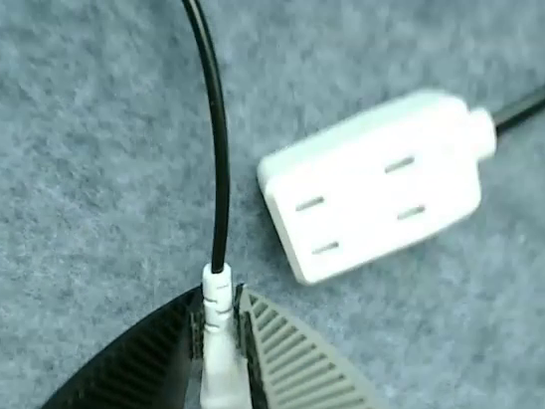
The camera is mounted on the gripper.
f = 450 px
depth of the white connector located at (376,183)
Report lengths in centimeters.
around 10.5 centimeters
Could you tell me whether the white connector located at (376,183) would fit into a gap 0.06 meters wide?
yes
